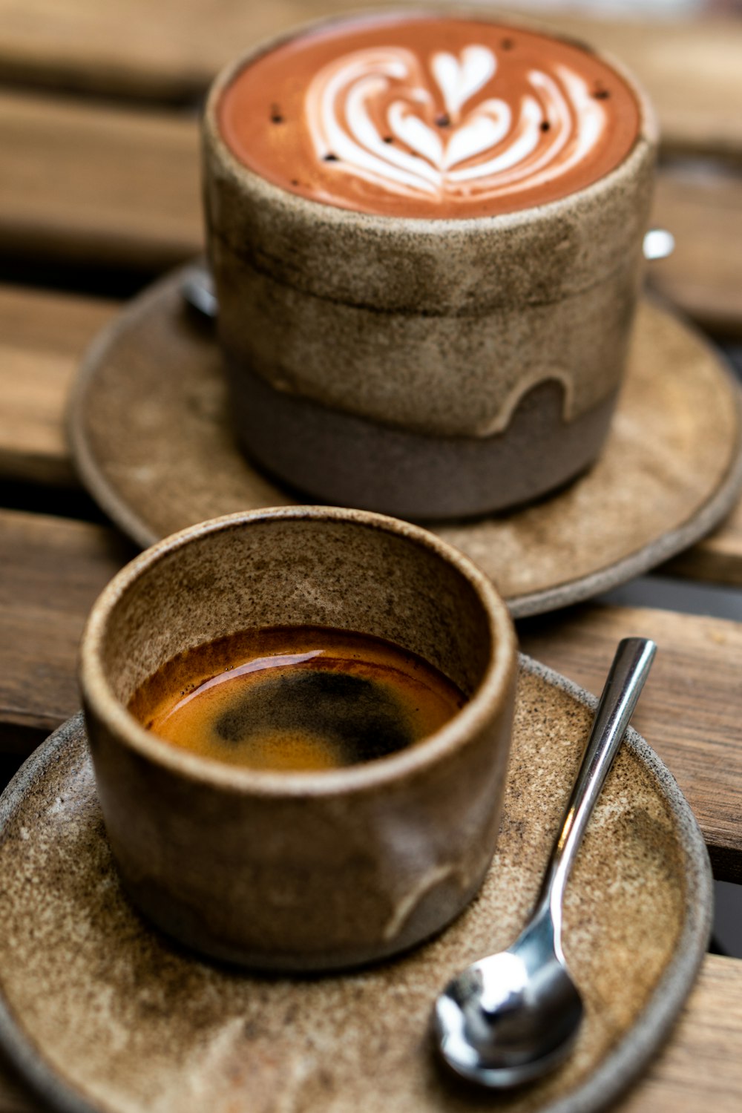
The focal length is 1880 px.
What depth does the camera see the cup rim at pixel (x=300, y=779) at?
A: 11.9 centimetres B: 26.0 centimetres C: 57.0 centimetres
B

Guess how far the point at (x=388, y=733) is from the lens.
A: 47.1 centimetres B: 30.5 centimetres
B

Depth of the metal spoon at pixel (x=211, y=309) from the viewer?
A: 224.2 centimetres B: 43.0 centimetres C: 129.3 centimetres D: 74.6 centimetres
B

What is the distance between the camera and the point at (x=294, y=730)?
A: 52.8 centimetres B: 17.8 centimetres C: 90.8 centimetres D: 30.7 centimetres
D

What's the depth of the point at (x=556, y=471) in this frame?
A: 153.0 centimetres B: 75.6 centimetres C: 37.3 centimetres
C

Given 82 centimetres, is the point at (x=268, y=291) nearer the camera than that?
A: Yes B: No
A

